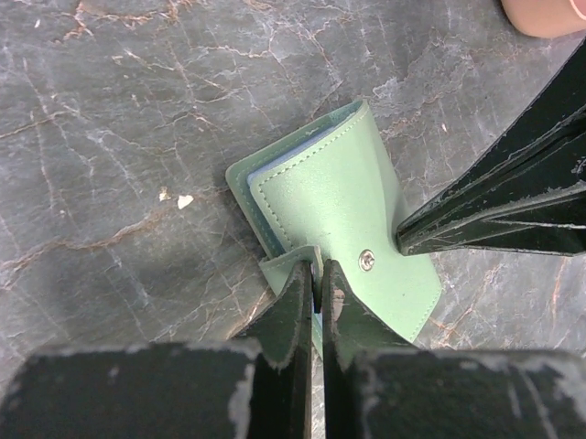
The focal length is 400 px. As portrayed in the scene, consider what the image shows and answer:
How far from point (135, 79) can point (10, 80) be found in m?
0.034

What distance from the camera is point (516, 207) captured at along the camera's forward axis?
0.435ft

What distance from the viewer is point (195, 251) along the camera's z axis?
151mm

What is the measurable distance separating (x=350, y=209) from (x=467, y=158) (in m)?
0.131

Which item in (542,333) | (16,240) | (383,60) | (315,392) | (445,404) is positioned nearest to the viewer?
(445,404)

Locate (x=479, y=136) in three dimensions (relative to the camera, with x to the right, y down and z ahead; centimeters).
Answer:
(12.4, -5.5, 25.3)

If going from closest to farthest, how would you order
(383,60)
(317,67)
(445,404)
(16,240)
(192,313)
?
(445,404) < (16,240) < (192,313) < (317,67) < (383,60)

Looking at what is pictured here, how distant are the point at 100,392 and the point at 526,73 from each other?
1.131 ft

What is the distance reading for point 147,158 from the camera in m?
0.141

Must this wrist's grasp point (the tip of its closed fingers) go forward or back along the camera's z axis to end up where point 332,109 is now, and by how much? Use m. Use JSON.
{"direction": "forward", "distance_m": 0.037}

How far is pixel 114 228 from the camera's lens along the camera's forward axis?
0.136 metres

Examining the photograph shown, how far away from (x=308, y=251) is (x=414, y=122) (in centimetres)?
11.8

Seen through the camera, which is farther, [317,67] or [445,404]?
[317,67]

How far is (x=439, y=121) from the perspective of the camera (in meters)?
0.230

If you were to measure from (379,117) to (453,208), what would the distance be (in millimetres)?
73

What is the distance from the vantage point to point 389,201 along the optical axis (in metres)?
0.173

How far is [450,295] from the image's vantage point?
9.37 inches

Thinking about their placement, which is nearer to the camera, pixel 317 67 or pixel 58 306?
pixel 58 306

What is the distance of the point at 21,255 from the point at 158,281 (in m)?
0.041

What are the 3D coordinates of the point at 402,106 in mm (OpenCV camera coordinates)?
(60, -62, 212)

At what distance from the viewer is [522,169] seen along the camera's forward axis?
0.132 m

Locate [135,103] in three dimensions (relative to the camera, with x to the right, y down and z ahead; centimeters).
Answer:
(-5.3, -3.9, 13.9)

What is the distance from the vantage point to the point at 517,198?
131mm

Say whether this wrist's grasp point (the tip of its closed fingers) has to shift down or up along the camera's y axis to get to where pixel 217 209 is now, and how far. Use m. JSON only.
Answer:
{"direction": "up", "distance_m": 0.023}

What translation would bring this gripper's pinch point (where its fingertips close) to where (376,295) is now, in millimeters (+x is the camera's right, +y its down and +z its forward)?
(26, 13, 17)

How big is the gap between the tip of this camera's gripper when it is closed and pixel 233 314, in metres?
0.040

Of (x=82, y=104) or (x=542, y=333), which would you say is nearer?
(x=82, y=104)
